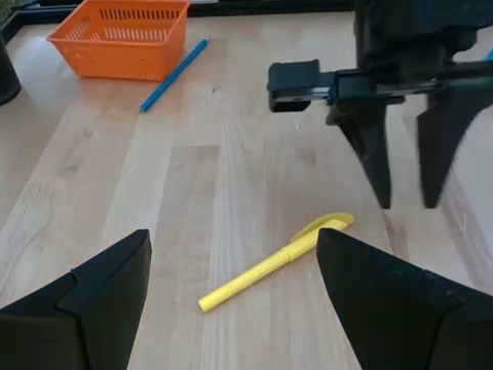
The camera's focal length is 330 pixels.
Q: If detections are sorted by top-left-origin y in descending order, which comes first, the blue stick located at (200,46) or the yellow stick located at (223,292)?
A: the yellow stick
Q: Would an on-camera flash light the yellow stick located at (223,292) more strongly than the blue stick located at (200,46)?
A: yes
